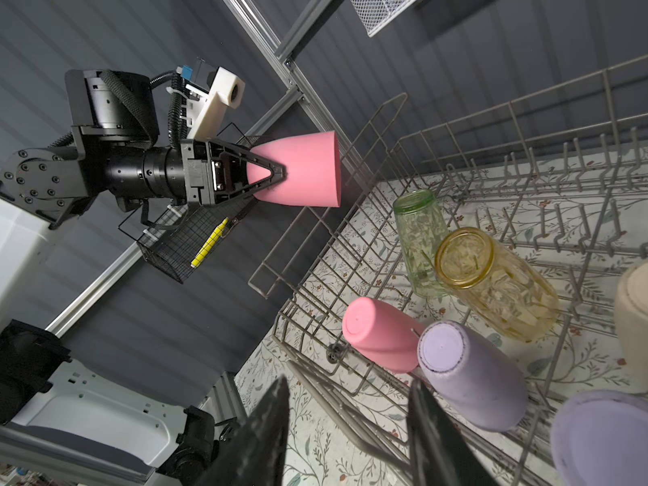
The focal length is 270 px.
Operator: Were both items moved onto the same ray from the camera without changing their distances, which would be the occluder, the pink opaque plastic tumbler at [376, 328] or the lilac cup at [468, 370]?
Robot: The lilac cup.
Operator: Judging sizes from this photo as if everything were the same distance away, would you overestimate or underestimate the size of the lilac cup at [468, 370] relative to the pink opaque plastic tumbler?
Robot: Overestimate.
